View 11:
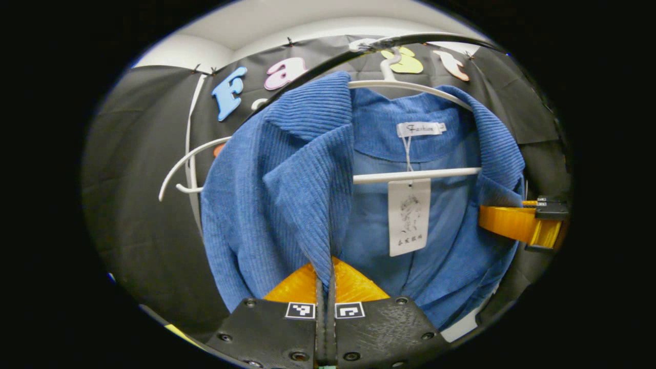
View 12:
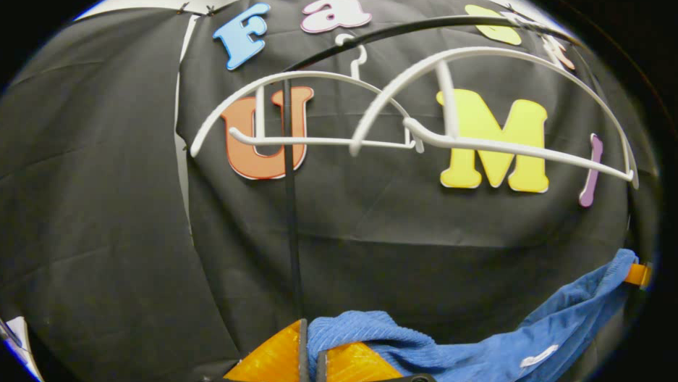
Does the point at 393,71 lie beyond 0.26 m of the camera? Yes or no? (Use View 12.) yes
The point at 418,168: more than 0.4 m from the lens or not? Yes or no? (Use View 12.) yes
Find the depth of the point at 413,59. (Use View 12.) about 0.502 m
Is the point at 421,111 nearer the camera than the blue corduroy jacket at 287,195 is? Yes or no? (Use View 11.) no
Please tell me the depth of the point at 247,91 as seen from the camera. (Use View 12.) about 0.158 m
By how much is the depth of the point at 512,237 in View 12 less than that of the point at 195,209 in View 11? 0.086 m
